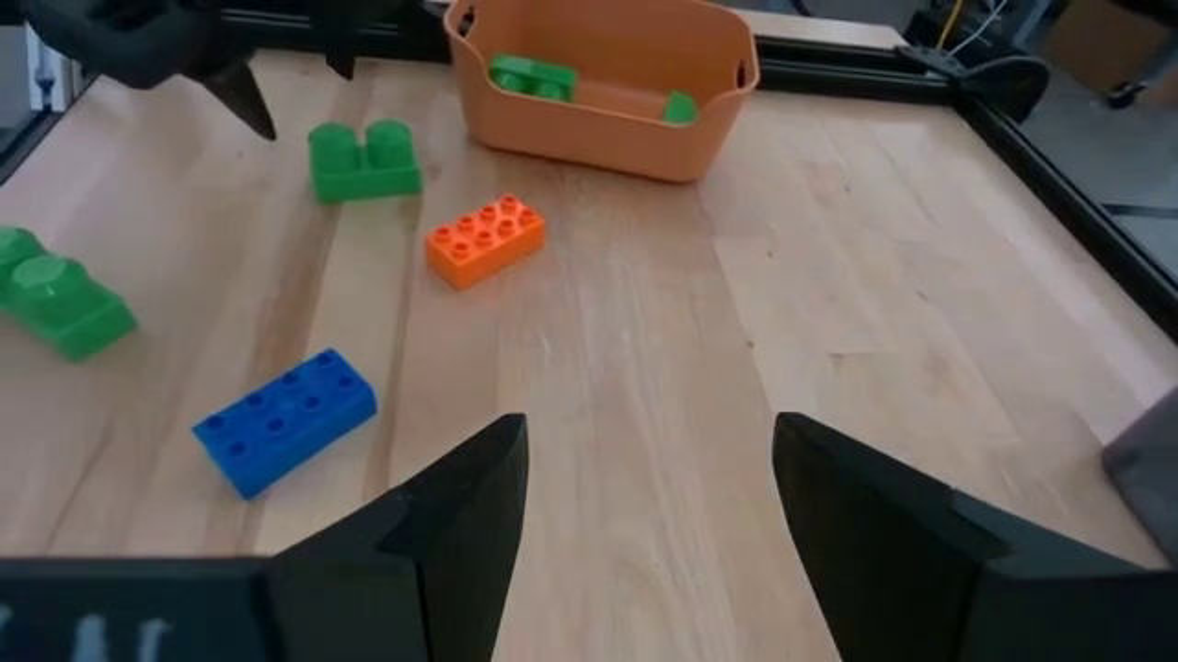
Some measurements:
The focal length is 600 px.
From the image, the width of the orange block located at 481,245 is estimated at 3.6 cm.
For the blue block located at 264,434 versus the orange block located at 481,245, the deeper object is the orange block.
The span of the blue block located at 264,434 from edge to edge is 3.5 cm.
A ruler laid along the orange block located at 481,245 would read about 6.7 cm.
